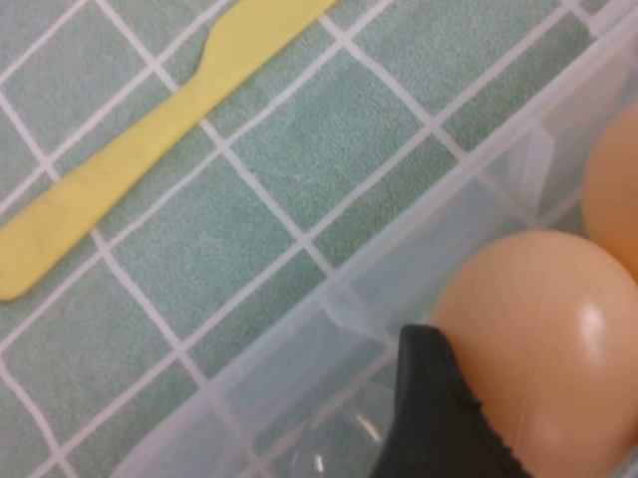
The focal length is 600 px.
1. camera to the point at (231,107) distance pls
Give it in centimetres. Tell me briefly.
Looking through the camera, the point at (231,107) is about 17.7 cm away.
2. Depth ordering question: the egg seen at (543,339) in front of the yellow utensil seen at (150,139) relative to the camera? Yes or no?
Yes
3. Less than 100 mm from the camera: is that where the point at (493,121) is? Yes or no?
No
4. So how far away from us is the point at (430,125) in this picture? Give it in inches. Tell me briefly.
In camera coordinates, the point at (430,125) has a depth of 6.3 in.
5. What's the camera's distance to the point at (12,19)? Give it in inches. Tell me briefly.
The camera is separated from the point at (12,19) by 8.0 in.
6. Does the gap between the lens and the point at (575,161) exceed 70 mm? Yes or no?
Yes
